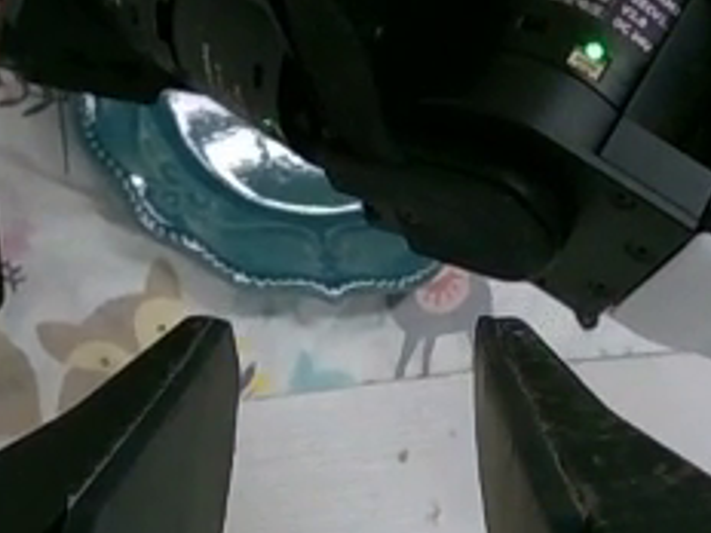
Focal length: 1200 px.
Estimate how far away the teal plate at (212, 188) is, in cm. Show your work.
Physical size: about 13.7 cm
Opposite edges: (79, 103), (377, 290)
Size in pixels = sqrt((377 - 79)^2 + (290 - 103)^2) = 352 px
Distance = focal length * physical size / size in pixels = 1200 * 13.7 / 352 = 46.7 cm
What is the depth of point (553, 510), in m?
0.085
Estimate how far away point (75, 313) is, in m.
0.448
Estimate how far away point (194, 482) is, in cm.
12.3
